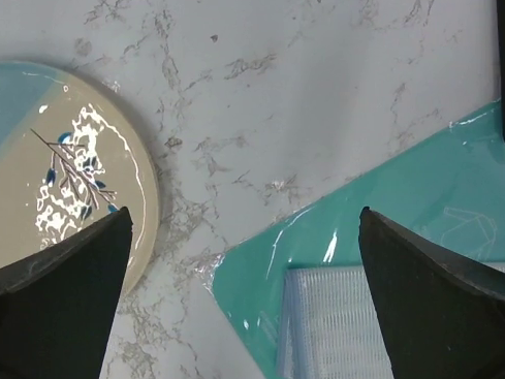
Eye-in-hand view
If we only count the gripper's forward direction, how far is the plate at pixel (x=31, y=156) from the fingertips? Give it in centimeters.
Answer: 12.0 cm.
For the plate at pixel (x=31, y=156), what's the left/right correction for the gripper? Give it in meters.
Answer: Around 0.161 m to the left.
